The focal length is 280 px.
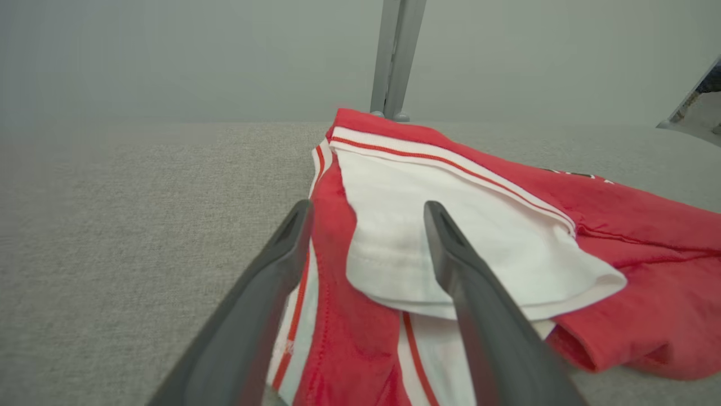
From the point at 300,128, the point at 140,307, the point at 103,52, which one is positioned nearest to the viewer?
the point at 140,307

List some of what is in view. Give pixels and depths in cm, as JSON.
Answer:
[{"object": "grey post", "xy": [395, 56], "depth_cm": 53.7}]

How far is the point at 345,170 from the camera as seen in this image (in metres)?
0.16

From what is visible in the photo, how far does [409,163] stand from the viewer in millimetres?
174

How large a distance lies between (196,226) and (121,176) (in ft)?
0.28

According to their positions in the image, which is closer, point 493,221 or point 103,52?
point 493,221

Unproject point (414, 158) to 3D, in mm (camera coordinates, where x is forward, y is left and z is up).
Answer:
(177, -34, 23)

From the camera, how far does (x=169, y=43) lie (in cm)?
43.4

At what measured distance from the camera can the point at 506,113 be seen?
676mm

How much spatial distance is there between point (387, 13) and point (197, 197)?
1.531ft

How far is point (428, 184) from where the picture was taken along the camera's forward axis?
163 mm

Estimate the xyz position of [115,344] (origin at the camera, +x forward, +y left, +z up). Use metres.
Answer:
(0.117, 0.111, -0.068)

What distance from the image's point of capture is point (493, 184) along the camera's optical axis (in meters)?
0.17

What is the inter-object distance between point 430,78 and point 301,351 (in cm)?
58.8

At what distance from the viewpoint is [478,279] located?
74mm

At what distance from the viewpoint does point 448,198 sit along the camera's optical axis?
157mm

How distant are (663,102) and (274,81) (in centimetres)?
109.8

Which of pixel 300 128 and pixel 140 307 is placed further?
pixel 300 128
